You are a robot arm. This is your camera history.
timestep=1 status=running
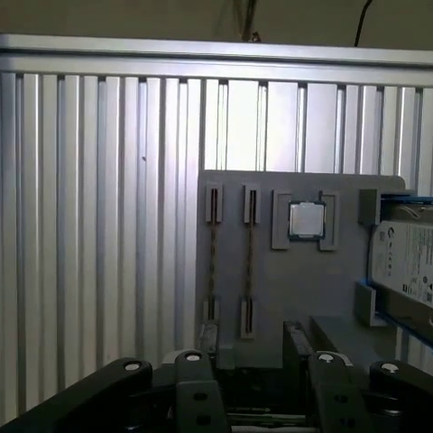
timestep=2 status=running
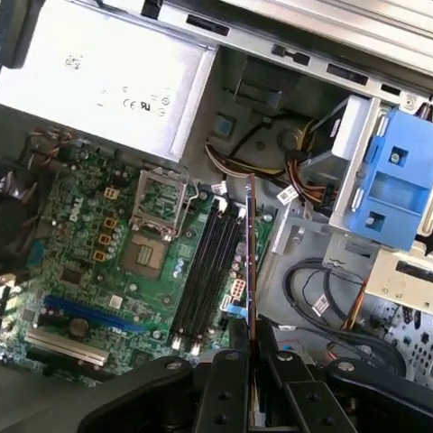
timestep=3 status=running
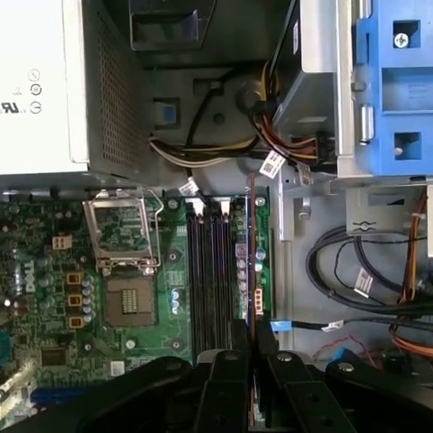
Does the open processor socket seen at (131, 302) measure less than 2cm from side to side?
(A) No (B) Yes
A
